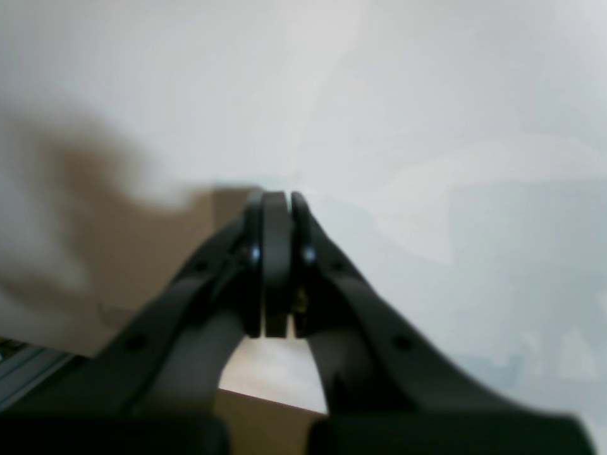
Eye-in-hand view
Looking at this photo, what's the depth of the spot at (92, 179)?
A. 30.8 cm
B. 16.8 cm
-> B. 16.8 cm
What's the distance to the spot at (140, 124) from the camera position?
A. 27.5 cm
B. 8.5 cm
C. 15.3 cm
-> C. 15.3 cm
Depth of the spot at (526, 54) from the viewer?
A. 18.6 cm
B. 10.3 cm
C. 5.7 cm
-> B. 10.3 cm
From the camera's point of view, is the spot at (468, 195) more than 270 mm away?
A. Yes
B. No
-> B. No
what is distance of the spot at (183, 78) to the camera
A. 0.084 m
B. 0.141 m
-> B. 0.141 m
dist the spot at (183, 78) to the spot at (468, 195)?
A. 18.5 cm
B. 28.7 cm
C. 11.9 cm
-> C. 11.9 cm
